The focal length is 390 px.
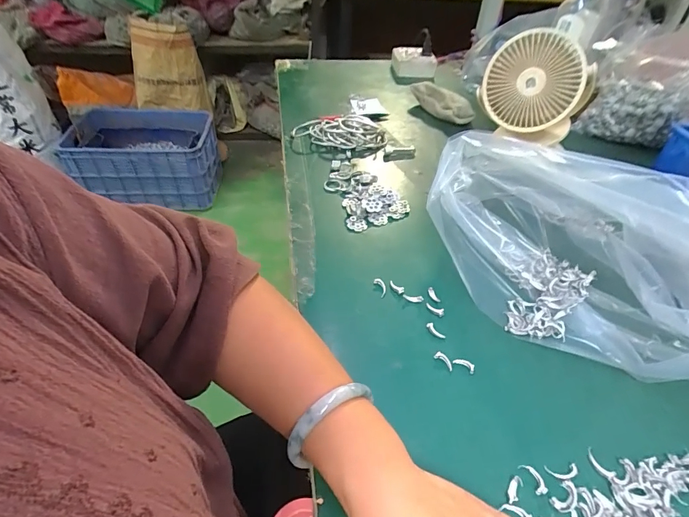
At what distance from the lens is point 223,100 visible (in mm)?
1774

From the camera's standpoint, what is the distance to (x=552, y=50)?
0.545m

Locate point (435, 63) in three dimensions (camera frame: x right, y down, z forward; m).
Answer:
(0.208, -0.445, 0.881)

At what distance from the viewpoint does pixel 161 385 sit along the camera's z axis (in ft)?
0.727

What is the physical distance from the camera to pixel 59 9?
142.4 centimetres

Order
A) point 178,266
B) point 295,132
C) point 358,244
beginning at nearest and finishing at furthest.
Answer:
point 178,266, point 358,244, point 295,132

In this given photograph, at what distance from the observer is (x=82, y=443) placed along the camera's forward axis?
5.96 inches

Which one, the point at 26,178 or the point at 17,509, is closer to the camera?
the point at 17,509

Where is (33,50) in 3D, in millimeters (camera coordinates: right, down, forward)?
(-1192, -796, 1477)

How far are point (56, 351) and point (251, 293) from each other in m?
0.129

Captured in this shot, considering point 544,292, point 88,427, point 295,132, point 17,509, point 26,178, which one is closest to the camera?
point 17,509

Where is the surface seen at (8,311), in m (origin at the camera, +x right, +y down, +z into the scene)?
(-0.134, 0.021, 0.154)

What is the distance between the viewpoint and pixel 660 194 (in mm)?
315

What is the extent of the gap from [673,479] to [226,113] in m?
1.923

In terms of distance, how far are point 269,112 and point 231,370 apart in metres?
1.755

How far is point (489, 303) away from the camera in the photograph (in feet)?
1.323

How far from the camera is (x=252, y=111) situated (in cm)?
191.2

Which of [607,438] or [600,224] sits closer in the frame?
[607,438]

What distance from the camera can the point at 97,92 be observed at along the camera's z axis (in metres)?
1.623

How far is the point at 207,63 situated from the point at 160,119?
40.5 cm

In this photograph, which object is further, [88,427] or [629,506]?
[629,506]

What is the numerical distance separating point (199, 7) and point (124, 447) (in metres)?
1.699

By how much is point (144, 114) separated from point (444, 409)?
1690mm
